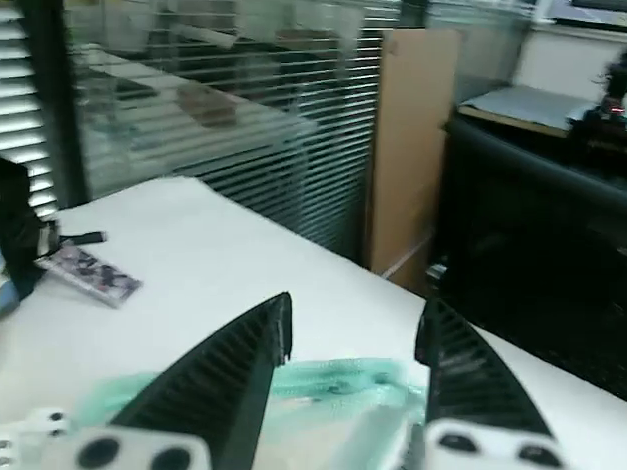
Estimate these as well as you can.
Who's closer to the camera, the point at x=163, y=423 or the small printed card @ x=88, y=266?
The point at x=163, y=423.
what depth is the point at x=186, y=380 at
9.7 cm.
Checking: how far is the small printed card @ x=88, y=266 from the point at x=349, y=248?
82.1 cm.
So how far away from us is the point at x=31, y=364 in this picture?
41.7 cm.
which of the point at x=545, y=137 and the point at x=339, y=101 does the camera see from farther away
The point at x=545, y=137.
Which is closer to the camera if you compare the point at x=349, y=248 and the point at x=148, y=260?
The point at x=148, y=260.
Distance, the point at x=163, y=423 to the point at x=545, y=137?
137.7 cm.
